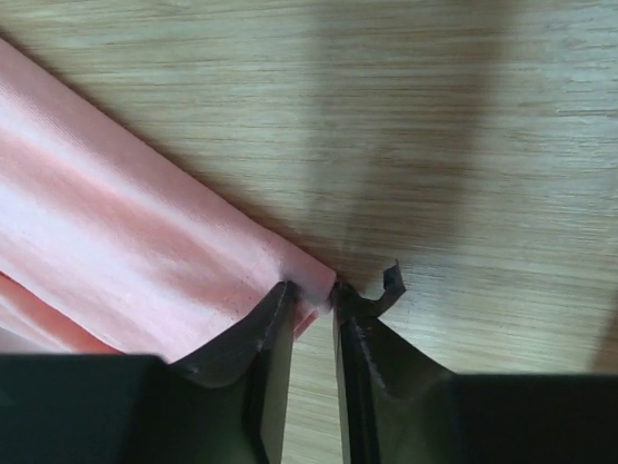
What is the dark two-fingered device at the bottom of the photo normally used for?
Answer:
Gripping and picking things up
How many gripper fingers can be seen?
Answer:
There are two gripper fingers.
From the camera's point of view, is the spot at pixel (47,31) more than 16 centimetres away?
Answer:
No.
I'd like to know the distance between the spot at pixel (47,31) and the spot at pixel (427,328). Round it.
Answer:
15 centimetres.
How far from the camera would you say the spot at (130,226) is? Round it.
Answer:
15 centimetres.
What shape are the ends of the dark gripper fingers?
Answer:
The gripper fingers narrow towards their tips.
